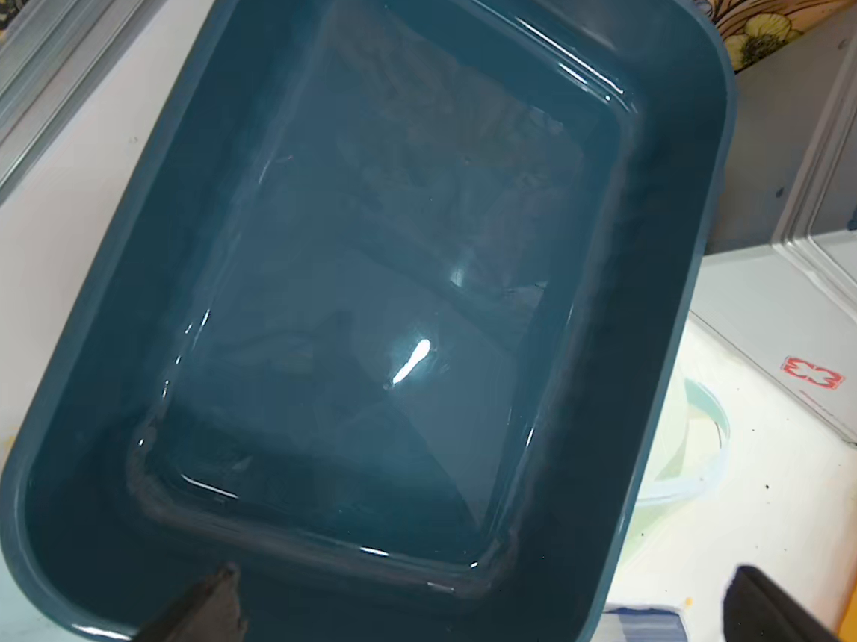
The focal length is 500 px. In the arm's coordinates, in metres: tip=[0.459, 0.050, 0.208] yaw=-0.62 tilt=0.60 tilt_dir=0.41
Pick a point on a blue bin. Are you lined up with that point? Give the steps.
Blue bin: at (351, 392)
Where the gripper would land if lowered straight down: (370, 425)
Error right in the picture ≈ -0.011 m
Error up in the picture ≈ 0.018 m
Picture right, in the arm's axes = (cos(yaw), sin(yaw)) = (cos(-0.62), sin(-0.62)) = (0.814, -0.581)
Picture up, in the arm's axes = (-sin(yaw), cos(yaw)) = (0.581, 0.814)
Move = error right × picture right + error up × picture up = -0.011 × (0.814, -0.581) + 0.018 × (0.581, 0.814) = (0.002, 0.021) m
New position = tip + move = (0.459, 0.050) + (0.002, 0.021) = (0.461, 0.071) m
Length of the move = √(0.002² + 0.021²) = 0.021 m
Lined up (within 0.02 m)? 0.021 ≥ 0.02, so no
